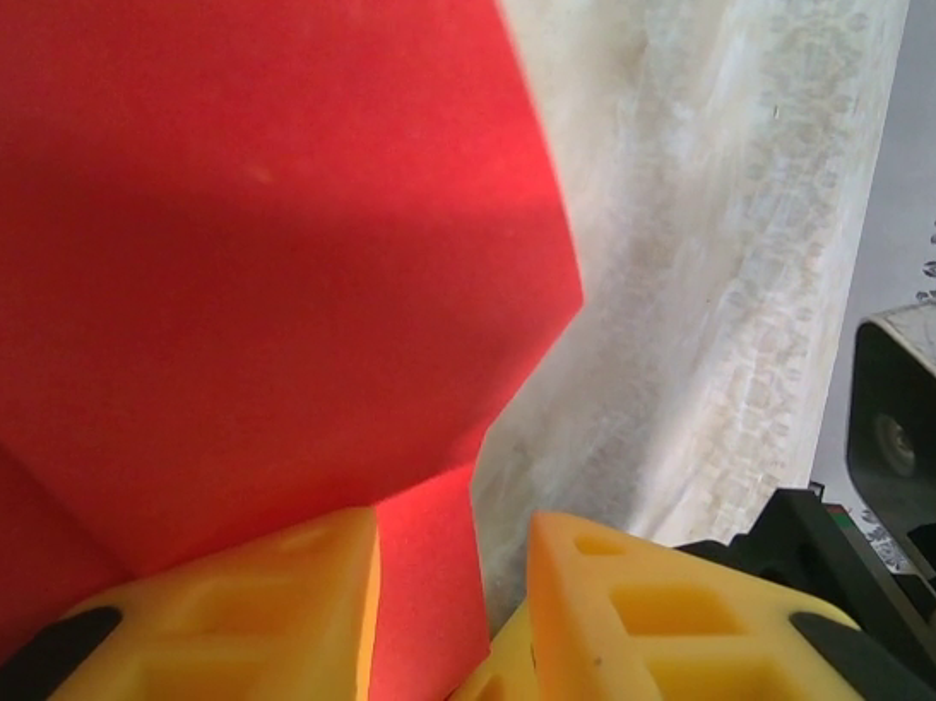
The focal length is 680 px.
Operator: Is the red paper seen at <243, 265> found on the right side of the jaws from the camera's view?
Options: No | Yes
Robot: No
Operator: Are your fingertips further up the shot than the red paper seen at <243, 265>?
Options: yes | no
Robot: no
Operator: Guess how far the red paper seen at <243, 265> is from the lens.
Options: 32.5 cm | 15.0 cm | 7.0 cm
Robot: 7.0 cm
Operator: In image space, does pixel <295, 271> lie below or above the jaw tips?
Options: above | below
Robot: above
